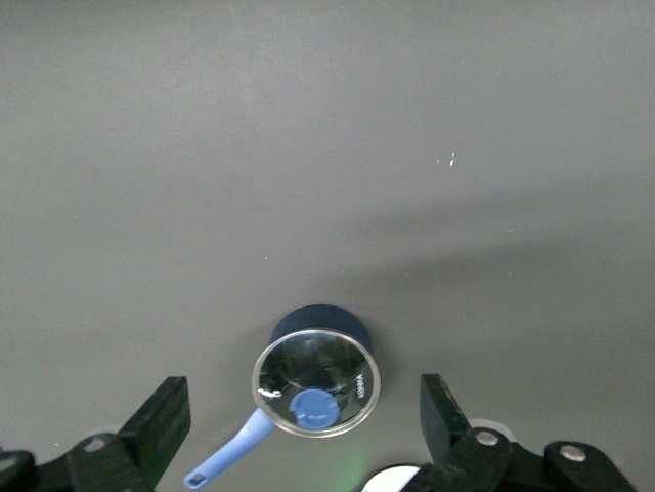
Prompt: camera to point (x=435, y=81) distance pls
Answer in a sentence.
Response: The camera is 19.2 inches from point (x=435, y=81).

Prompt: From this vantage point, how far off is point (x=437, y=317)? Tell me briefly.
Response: Close to 23.1 inches.

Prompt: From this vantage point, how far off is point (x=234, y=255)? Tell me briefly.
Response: Roughly 22.2 inches from the viewpoint.

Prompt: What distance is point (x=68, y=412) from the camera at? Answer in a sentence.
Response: The camera is 25.6 inches from point (x=68, y=412).

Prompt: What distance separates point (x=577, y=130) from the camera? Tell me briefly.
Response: Roughly 19.8 inches.

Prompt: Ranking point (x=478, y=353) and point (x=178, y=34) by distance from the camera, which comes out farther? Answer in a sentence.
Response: Point (x=478, y=353) is deeper.

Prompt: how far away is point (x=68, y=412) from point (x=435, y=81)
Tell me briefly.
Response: Close to 29.8 inches.

